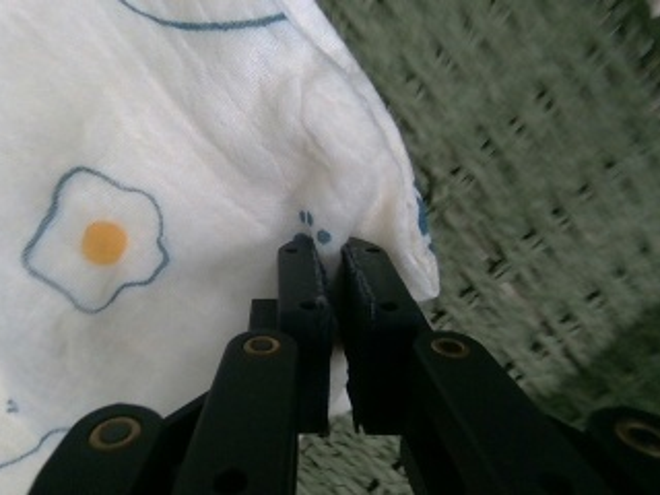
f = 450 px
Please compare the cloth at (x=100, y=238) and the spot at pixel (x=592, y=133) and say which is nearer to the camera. The cloth at (x=100, y=238)
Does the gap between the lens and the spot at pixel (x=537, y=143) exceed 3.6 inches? Yes
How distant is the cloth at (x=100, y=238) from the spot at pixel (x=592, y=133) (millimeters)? 128 millimeters
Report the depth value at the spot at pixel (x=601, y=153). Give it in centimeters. 12.6 centimeters
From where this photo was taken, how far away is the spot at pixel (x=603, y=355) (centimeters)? 14.1 centimeters
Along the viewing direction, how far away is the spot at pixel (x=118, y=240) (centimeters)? 9.8 centimeters
